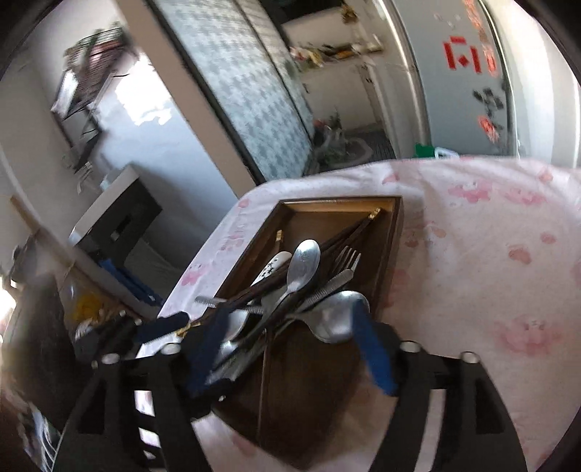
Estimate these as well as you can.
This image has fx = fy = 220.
Question: What's the range from the camera to the spot at pixel (467,302) in cm?
Answer: 14.2 centimeters

Question: How far back from the spot at pixel (361,424) is the spot at pixel (152,165) along the optical axis in cm?
Answer: 55.4 centimeters

Question: The spot at pixel (346,374) and the spot at pixel (378,346): which of them is farther from the lens?
Answer: The spot at pixel (346,374)

